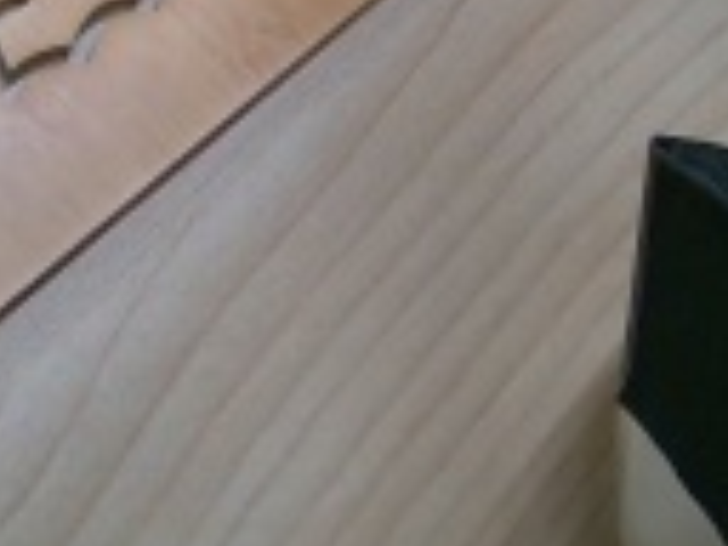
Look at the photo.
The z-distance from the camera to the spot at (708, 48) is 25.5 cm.
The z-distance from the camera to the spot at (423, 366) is 20.7 cm.
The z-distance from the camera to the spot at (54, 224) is 18.4 cm.
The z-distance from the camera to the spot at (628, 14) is 25.0 cm.
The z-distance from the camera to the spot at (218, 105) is 20.2 cm.
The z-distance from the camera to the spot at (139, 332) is 18.9 cm.
